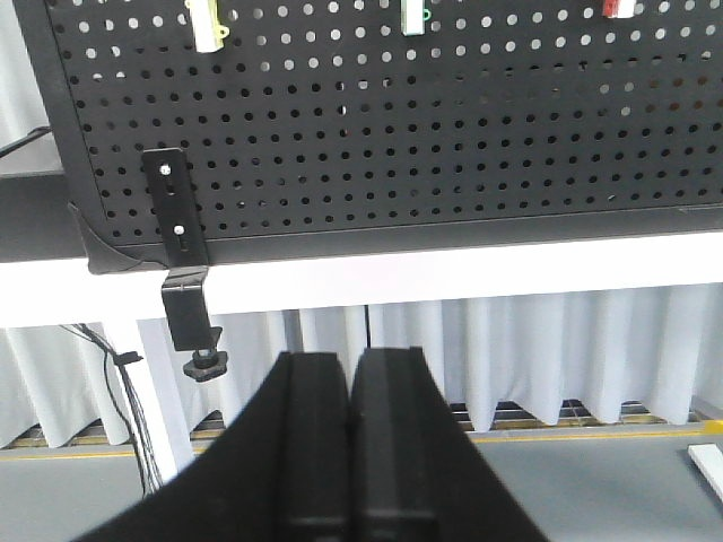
(1) What is the Euclidean distance between point (702, 317) and point (63, 217)? (in inches)
Solution: 51.3 inches
(2) Which is nearest the camera out of point (702, 317) and point (63, 217)?
Solution: Point (63, 217)
(3) i need the depth for point (129, 497)
(in inches)
Solution: 50.7 inches
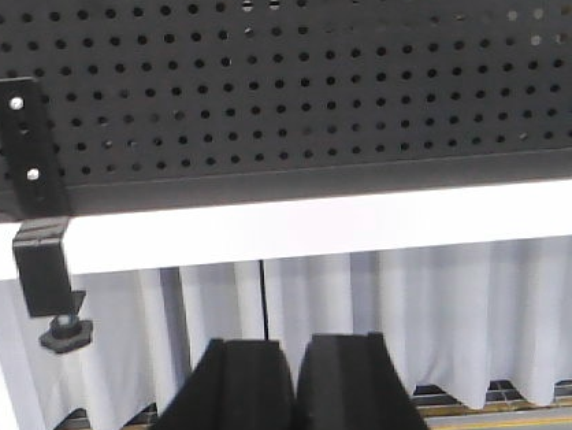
(4) What is the Euclidean distance between point (184, 33) and point (192, 427)? (in inches)
Solution: 13.5 inches
(5) Which is nearest the camera out of point (259, 307) and point (58, 13)?
Solution: Point (58, 13)
(6) i need the depth for point (36, 104)
(in inches)
Solution: 16.2 inches
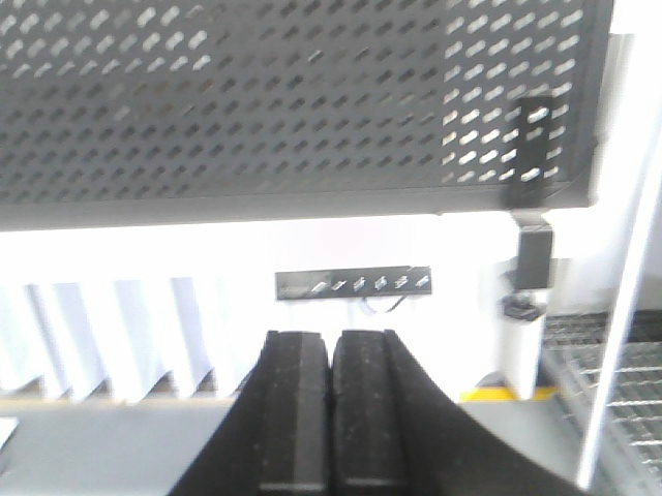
(7) What is the Euclidean distance between point (20, 216) and point (81, 111)? (in inches)
Solution: 4.3 inches
(8) Which is nearest the camera out of point (423, 35) and point (20, 216)?
Solution: Point (423, 35)
(9) i need the depth for point (81, 111)
(in inches)
Solution: 15.1 inches
